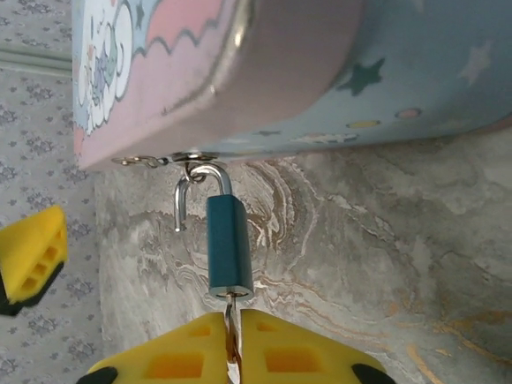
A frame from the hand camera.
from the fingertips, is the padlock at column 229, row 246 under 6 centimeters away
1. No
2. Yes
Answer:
2. Yes
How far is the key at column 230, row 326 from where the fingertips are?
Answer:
1.1 centimeters
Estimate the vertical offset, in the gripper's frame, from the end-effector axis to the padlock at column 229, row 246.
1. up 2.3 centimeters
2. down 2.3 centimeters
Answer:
1. up 2.3 centimeters
